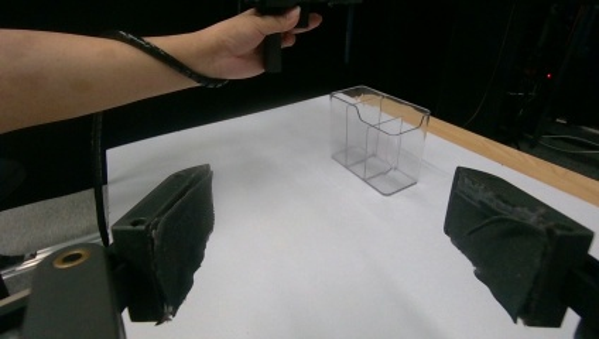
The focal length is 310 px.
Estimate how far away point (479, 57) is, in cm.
137.3
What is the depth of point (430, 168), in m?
0.433
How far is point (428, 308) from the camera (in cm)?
25.6
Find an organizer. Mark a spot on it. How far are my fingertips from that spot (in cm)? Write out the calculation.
Where the fingertips would meet: pixel (323, 192), depth ~ 11.2 cm
Organizer: pixel (380, 139), depth ~ 35.8 cm
Ahead = object depth - fingertip depth = 35.8 - 11.2 = 24.6 cm
Right of the fingertips ~ 8.7 cm
Down from the fingertips ~ -4.5 cm
Total distance = sqrt(ahead**2 + right**2 + down**2) = sqrt(24.6**2 + 8.7**2 + (-4.5)**2) = 26.5 cm
